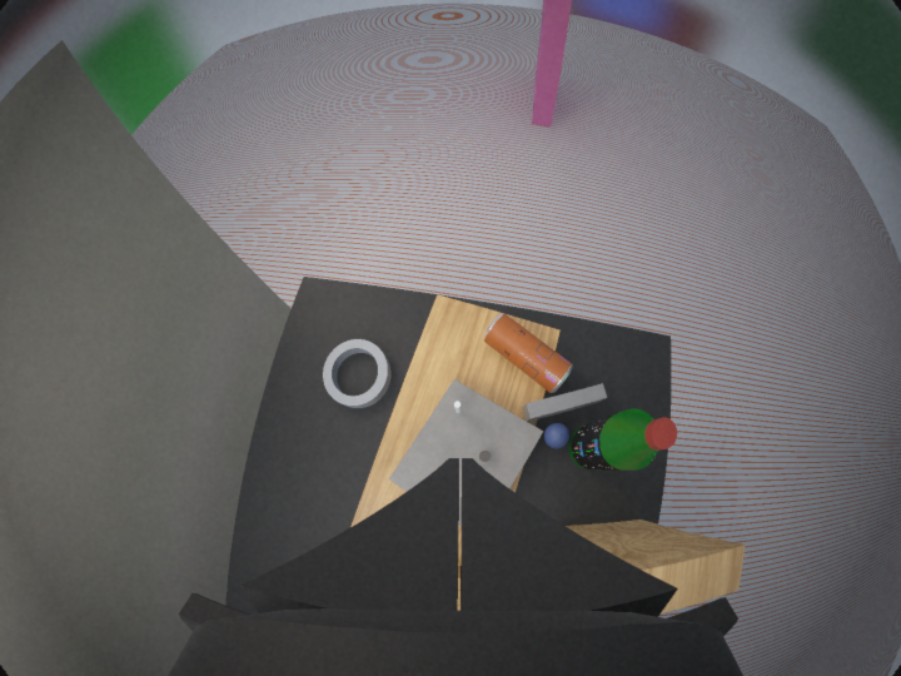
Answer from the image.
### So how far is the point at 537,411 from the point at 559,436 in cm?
4.8

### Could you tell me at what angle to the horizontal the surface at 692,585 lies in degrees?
0

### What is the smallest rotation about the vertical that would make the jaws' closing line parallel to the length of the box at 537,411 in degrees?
12

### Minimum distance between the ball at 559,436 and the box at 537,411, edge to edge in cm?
1.4

